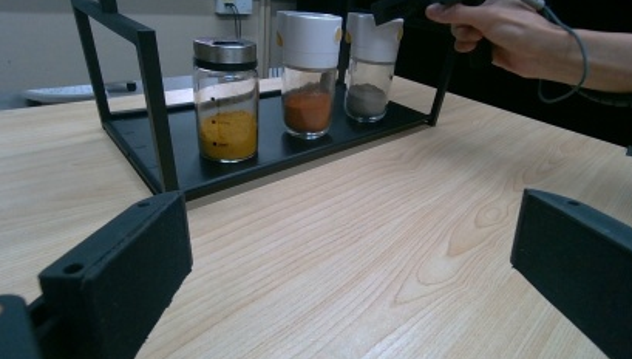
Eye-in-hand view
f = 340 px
The distance between the lens and pixel x=561, y=34 is 38.2 cm.
In the depth comparison of pixel x=489, y=41 and pixel x=254, y=273, the closer one is pixel x=254, y=273.
Pixel x=224, y=260 has a depth from the camera of 24.6 cm.
Pixel x=625, y=170 appears at a camera distance of 49.2 cm.
